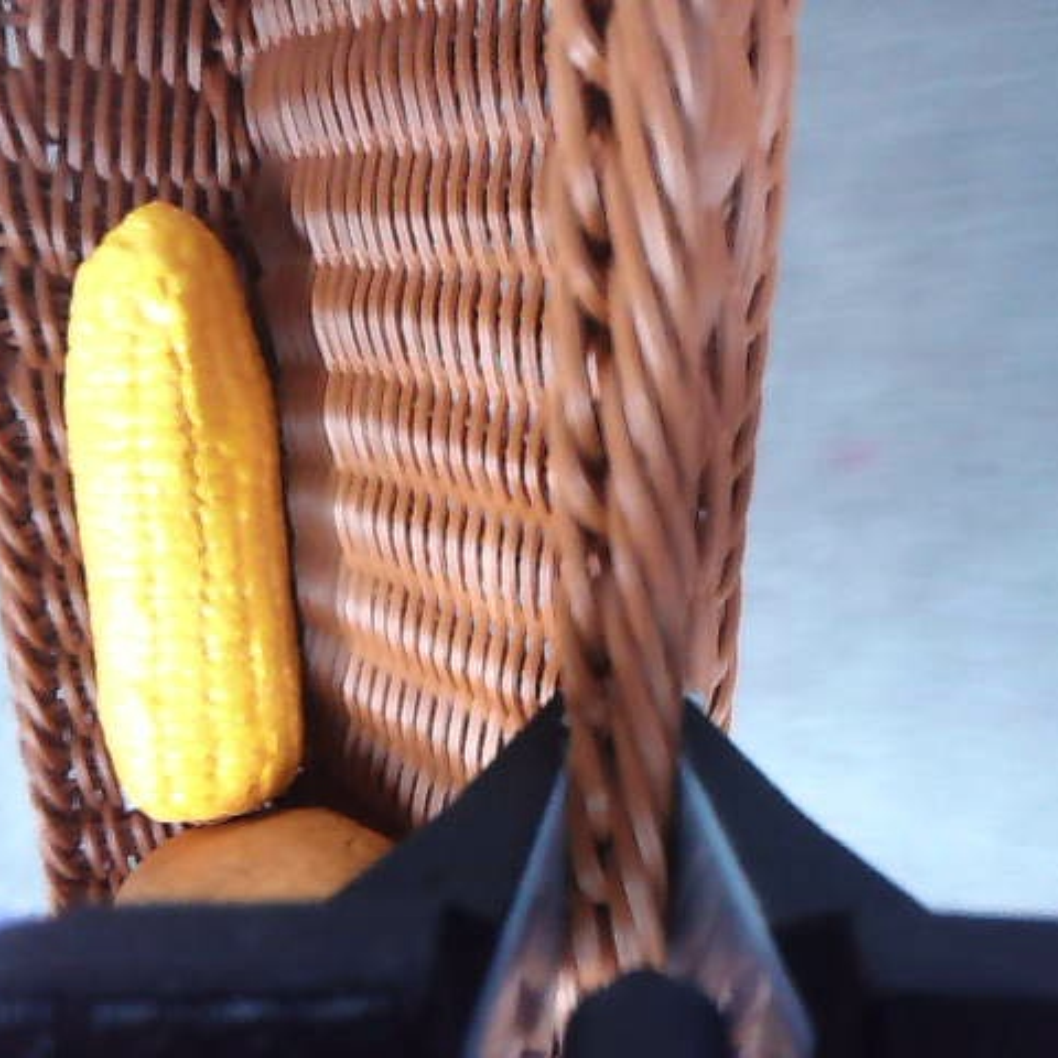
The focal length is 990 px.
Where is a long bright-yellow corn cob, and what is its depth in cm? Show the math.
Position in the image: (181, 508)
Edges: (145, 206), (216, 821)
Size in the image = √((216 - 145)² + (821 - 206)²) = 619 px
Actual size ≈ 13.4 cm
Distance from the camera = focal length · actual size / size in the image = 990 · 13.4 / 619 = 21.4 cm
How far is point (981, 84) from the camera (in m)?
0.294
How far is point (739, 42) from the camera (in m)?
0.100
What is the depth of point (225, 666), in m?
0.218
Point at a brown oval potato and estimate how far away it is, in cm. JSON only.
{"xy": [258, 856], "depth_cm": 21.5}
